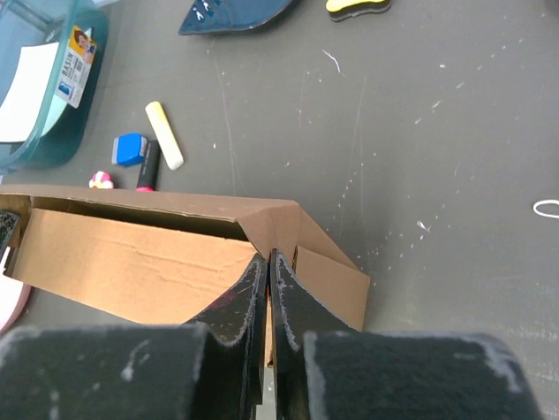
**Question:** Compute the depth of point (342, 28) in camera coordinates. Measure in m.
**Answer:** 0.409 m.

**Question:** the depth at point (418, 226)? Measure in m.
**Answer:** 0.322 m.

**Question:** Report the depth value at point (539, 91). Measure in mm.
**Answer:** 303 mm.

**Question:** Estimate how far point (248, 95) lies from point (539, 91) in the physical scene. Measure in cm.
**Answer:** 30.9 cm.

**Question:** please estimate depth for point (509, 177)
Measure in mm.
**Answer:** 298 mm.

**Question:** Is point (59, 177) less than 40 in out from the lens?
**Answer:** Yes.

